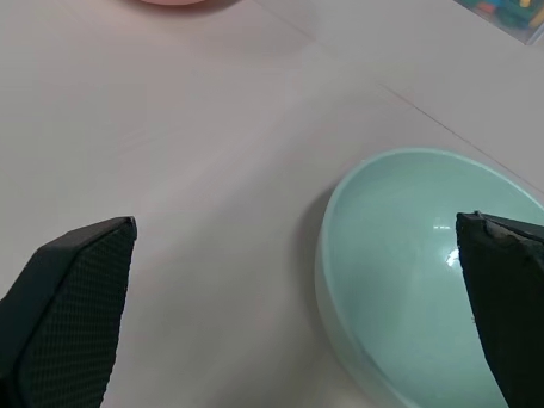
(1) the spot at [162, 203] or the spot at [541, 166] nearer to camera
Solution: the spot at [162, 203]
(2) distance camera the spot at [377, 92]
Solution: around 343 millimetres
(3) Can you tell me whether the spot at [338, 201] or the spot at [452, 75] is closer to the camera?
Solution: the spot at [338, 201]
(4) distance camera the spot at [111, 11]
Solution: around 308 millimetres
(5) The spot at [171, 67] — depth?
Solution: around 295 millimetres
